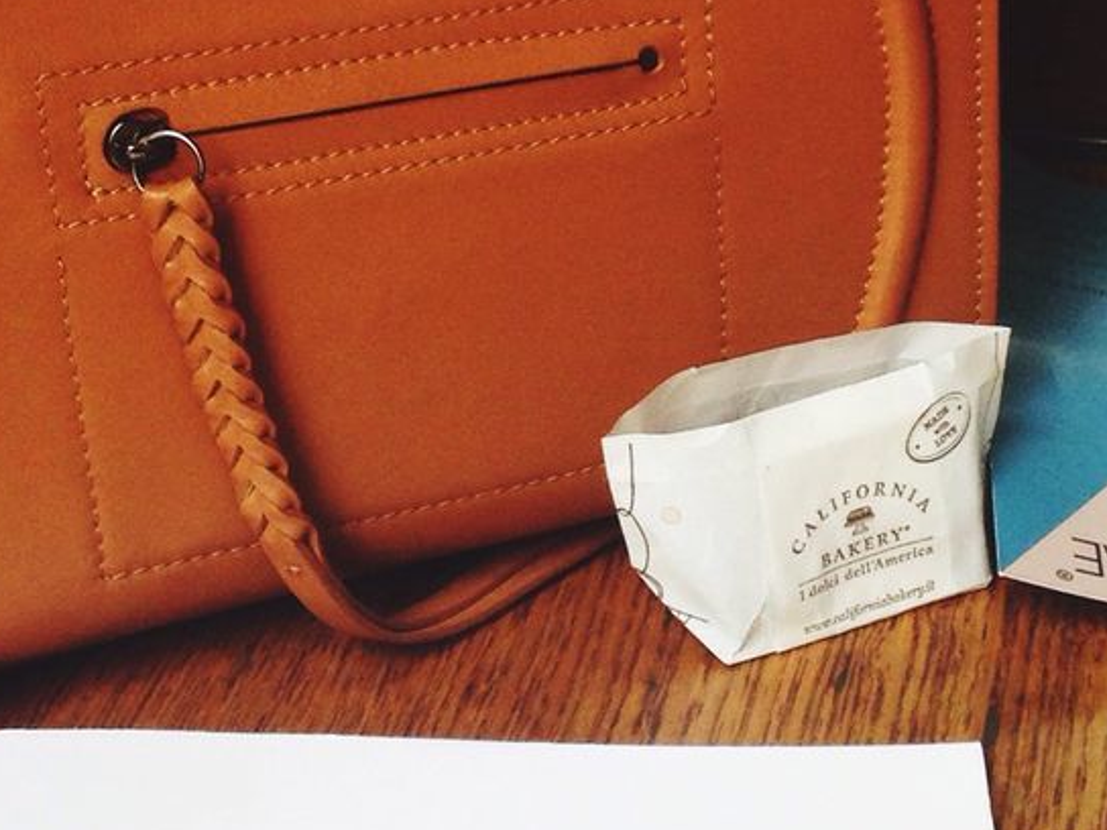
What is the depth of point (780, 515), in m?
0.72
